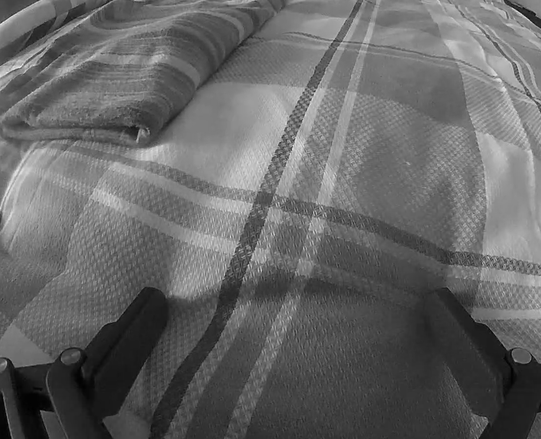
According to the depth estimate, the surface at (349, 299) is 10 cm from the camera.
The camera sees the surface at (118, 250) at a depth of 11 cm.
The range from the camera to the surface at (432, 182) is 12 cm.
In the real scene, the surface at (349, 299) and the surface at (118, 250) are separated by 9 cm, point to point.
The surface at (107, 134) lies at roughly 14 cm from the camera.
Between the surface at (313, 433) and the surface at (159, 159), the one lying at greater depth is the surface at (159, 159).
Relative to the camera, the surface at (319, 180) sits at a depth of 12 cm.
